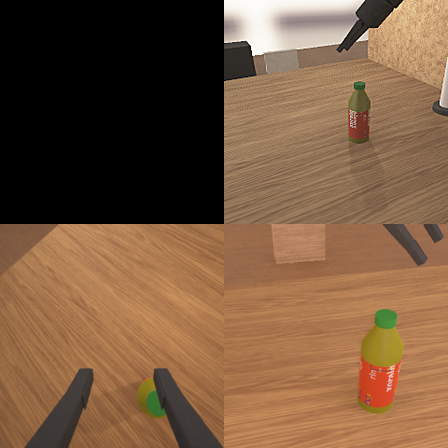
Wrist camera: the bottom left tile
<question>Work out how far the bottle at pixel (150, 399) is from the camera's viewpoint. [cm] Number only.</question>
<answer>18.2</answer>
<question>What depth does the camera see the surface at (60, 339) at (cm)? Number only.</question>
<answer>43.5</answer>
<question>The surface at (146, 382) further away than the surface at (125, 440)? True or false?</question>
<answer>false</answer>
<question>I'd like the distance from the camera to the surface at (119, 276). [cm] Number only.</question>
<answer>44.4</answer>
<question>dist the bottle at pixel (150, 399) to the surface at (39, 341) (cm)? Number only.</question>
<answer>38.5</answer>
